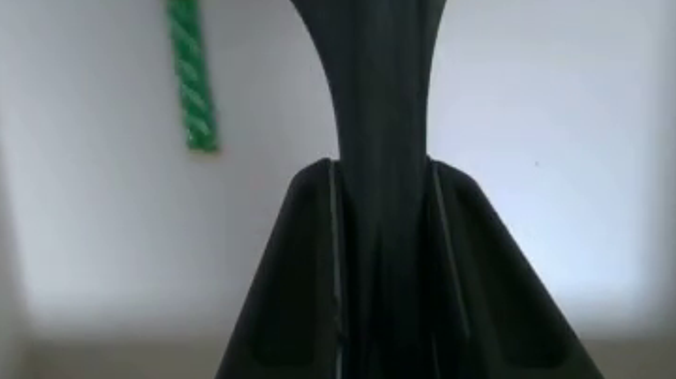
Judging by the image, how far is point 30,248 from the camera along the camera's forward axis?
0.31 metres

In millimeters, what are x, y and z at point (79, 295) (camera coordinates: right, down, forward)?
(-136, 56, 321)

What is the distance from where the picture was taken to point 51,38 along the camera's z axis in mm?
279

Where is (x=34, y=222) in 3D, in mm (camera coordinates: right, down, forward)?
(-154, 17, 308)

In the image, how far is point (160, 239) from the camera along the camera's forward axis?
310mm

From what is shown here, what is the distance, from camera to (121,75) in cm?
28.4

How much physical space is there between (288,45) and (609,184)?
0.538 feet

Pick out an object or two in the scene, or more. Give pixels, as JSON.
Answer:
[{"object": "chopsticks", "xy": [183, 29]}, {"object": "spoon", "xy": [361, 29]}]

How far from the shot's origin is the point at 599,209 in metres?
0.29

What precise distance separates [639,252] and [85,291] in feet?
0.93

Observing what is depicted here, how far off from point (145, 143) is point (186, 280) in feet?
0.24

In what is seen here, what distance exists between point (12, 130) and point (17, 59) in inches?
1.37

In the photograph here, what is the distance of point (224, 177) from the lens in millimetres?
297

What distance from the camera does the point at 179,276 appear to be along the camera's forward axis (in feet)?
1.04

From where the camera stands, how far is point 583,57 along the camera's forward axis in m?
0.27
